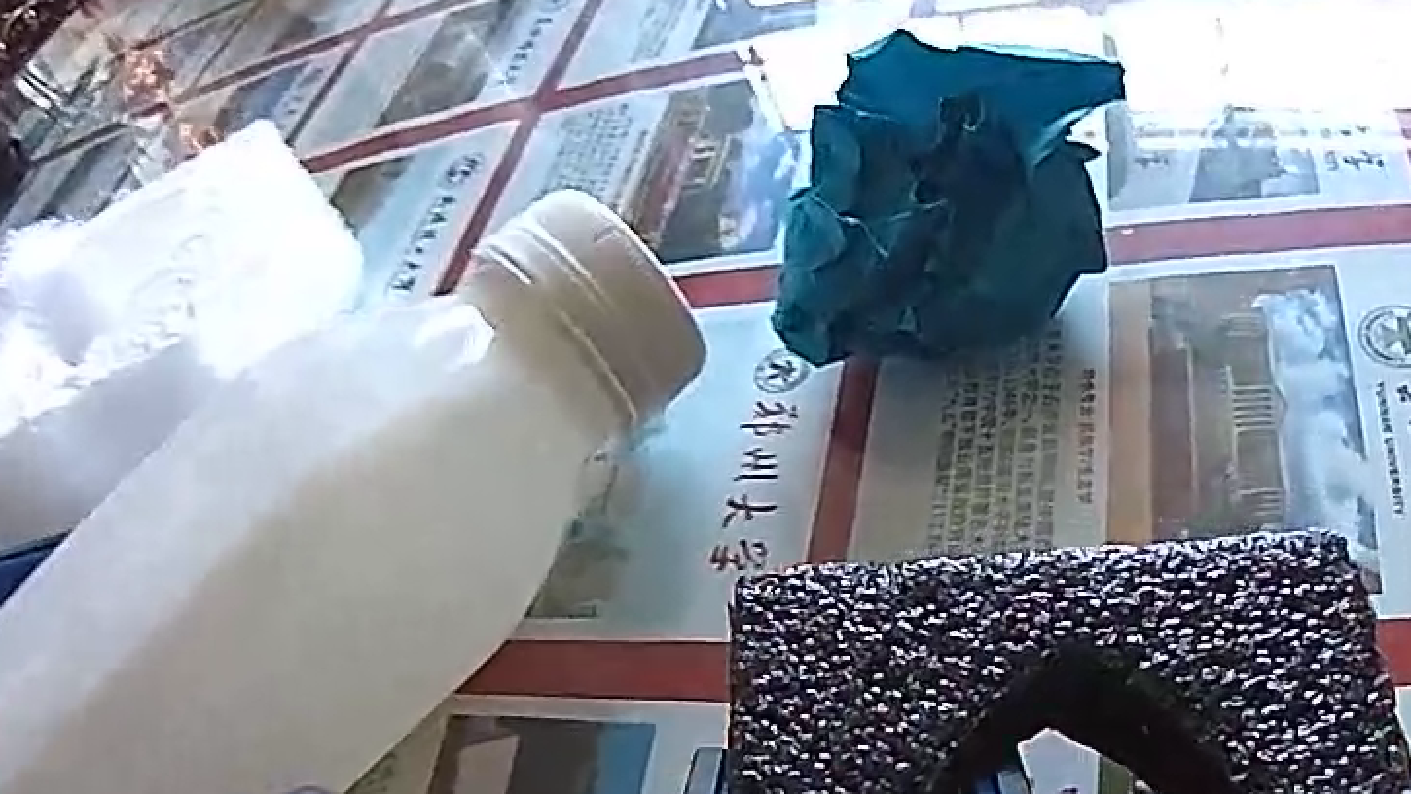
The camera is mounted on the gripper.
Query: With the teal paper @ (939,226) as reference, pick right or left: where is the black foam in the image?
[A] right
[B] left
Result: [A]
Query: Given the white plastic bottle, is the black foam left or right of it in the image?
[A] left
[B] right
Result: [B]
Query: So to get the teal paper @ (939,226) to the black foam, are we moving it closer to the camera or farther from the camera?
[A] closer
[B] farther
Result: [A]
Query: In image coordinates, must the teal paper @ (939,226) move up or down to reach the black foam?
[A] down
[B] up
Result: [A]
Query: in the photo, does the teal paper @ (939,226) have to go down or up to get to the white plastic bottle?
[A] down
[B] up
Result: [A]
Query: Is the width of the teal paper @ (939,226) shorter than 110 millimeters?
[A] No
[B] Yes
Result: [B]
